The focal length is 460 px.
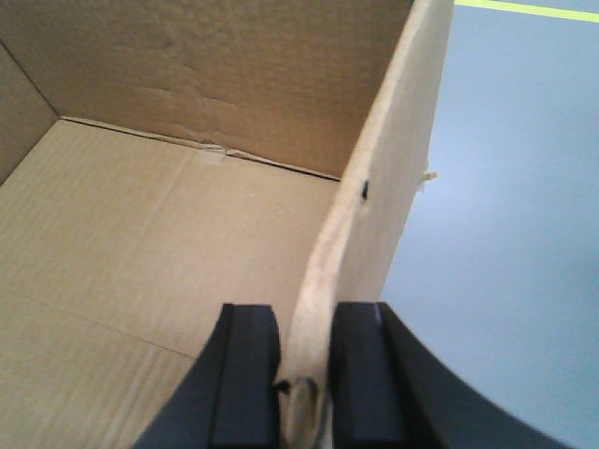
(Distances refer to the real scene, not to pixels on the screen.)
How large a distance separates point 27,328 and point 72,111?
183mm

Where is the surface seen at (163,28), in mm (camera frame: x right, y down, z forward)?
(-78, -105, 271)

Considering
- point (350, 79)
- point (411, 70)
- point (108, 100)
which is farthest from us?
point (108, 100)

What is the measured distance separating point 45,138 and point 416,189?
12.26 inches

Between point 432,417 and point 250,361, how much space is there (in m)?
0.034

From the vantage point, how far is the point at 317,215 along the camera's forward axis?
324mm

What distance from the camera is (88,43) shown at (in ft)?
0.997

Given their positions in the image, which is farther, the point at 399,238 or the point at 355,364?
the point at 399,238

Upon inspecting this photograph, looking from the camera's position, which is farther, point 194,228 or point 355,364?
point 194,228

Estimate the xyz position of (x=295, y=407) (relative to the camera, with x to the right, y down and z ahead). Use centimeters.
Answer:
(-0.1, 3.7, 8.7)

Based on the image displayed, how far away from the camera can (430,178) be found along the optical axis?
38.0cm

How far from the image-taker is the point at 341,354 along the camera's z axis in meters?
0.091

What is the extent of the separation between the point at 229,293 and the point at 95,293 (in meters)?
0.091

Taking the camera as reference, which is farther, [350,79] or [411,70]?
[350,79]

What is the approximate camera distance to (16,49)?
34.3 cm

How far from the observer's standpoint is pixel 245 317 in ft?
0.324

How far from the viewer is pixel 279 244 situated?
0.317 m

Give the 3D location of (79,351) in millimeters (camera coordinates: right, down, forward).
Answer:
(-137, 89, 293)

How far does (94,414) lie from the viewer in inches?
10.62

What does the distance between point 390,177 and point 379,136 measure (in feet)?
0.196

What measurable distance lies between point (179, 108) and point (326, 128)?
0.366 feet

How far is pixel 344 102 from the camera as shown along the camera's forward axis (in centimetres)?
27.4

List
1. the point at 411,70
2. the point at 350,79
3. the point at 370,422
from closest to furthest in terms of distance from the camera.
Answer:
the point at 370,422
the point at 411,70
the point at 350,79
